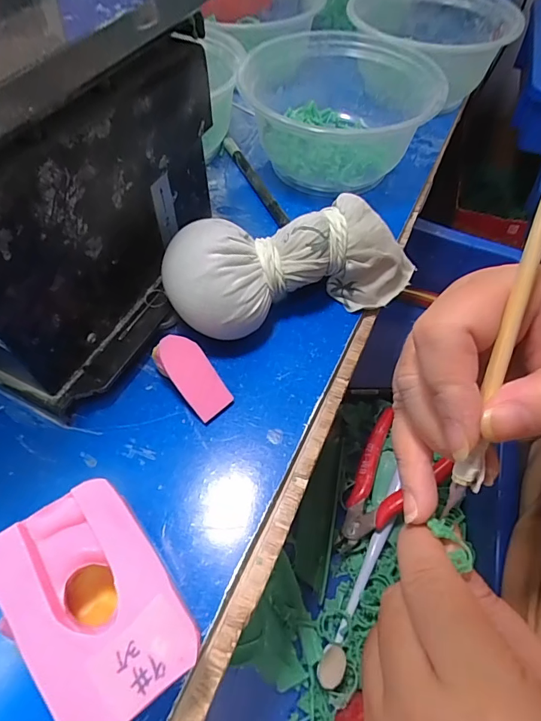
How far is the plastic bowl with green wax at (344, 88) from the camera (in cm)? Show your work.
Opposite edges: (238, 90), (448, 90)
Actual size ≈ 15.0 cm
Size in the image = 448 - 238 = 210 px
Focal length ≈ 430 px
Depth = focal length * actual size / size in the image = 430 * 15.0 / 210 = 30.7 cm
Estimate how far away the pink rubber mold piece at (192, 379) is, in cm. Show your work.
Opposite edges: (162, 338), (223, 410)
Actual size ≈ 4.7 cm
Size in the image = sqrt((223 - 162)^2 + (410 - 338)^2) = 94 px
Depth = focal length * actual size / size in the image = 430 * 4.7 / 94 = 21.5 cm
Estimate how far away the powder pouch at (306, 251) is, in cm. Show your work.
Opposite edges: (165, 293), (397, 241)
Actual size ≈ 13.1 cm
Size in the image = sqrt((397 - 165)^2 + (293 - 241)^2) = 238 px
Depth = focal length * actual size / size in the image = 430 * 13.1 / 238 = 23.7 cm
